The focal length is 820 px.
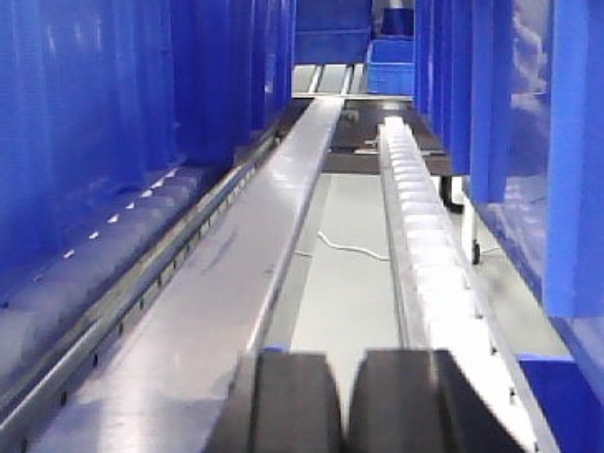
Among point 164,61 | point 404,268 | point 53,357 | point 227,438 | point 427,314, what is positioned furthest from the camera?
point 164,61

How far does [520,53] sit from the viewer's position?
356 millimetres

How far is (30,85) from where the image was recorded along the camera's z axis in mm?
327

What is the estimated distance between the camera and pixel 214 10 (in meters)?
0.623

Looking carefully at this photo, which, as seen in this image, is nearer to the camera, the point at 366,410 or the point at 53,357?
the point at 366,410

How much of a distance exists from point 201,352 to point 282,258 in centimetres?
11.9

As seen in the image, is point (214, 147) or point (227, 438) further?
point (214, 147)

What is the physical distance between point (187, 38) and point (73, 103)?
0.799ft

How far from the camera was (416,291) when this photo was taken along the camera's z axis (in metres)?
0.390

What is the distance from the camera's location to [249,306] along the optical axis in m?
0.327

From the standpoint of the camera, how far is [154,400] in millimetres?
256

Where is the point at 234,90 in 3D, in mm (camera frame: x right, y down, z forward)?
(-55, -111, 660)

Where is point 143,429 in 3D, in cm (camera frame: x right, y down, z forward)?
(-4.5, 5.7, 23.9)

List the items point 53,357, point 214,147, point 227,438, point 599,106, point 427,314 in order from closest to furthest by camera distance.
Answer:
point 227,438 < point 599,106 < point 53,357 < point 427,314 < point 214,147

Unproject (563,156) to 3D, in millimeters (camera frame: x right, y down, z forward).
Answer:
(83, -22, 257)

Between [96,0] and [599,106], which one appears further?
[96,0]

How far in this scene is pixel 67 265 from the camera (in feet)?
1.213

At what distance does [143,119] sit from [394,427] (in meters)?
0.445

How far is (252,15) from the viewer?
69.9 cm

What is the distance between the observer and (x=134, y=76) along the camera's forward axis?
18.95 inches

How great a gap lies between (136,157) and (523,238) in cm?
25.4

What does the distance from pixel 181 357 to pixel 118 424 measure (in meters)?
0.044

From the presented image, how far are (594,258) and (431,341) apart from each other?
0.095 metres
